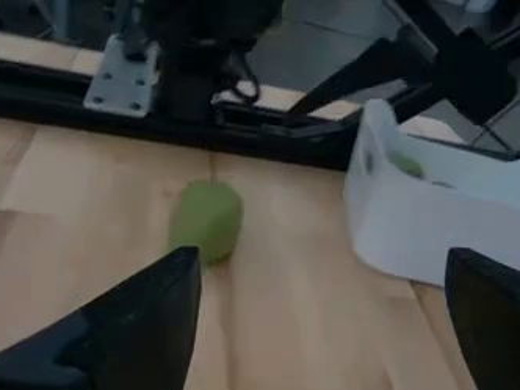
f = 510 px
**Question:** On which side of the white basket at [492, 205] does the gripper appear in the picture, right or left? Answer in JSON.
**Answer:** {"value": "left"}

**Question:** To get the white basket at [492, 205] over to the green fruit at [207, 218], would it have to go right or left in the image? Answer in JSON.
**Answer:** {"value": "left"}

